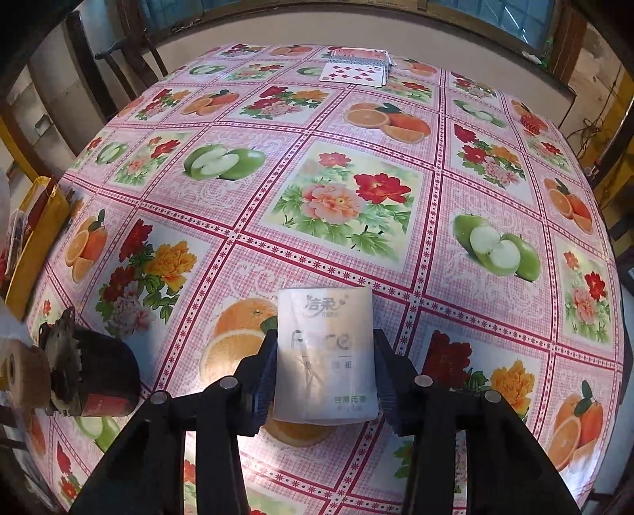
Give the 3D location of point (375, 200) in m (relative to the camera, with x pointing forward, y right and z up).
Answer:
(0.164, 0.037, 0.051)

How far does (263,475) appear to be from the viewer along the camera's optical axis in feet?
0.311

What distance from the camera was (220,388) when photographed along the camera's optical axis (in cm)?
7.2

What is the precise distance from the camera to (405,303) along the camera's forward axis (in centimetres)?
13.4

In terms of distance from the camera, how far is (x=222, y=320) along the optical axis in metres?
0.131

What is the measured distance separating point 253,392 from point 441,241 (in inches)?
5.62

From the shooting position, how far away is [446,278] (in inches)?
5.45

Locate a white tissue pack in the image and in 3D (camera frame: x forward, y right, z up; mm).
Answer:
(325, 357), at (102, 1, -37)

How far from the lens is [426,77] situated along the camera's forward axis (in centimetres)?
27.8

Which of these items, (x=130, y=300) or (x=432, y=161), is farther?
(x=432, y=161)

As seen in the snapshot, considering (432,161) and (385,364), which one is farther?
(432,161)

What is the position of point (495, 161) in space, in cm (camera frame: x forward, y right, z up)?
(19.0, 18.1, 11.7)

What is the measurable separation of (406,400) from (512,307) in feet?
0.380

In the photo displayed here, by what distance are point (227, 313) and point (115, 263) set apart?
0.124 m

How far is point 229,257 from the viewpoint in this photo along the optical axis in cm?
14.7

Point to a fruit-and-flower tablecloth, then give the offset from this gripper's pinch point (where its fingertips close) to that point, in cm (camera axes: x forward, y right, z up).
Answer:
(341, 198), offset (3.5, 1.1, 8.8)

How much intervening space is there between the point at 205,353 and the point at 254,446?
2.34 inches

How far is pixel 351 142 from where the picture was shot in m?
0.191
